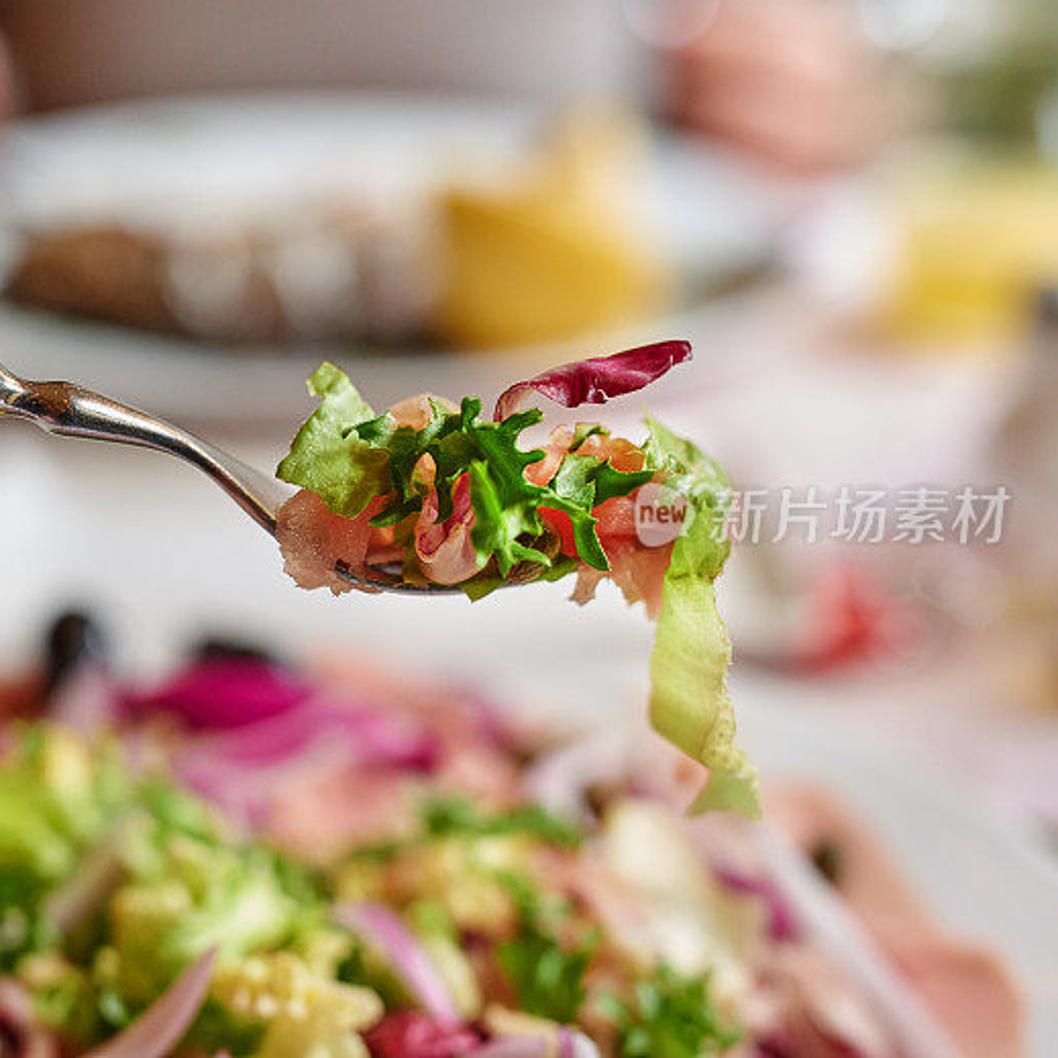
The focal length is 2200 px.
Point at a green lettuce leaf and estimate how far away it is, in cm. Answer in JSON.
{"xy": [696, 630], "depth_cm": 27.5}
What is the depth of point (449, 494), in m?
0.278
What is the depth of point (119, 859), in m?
0.362
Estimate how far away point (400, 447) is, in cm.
28.0
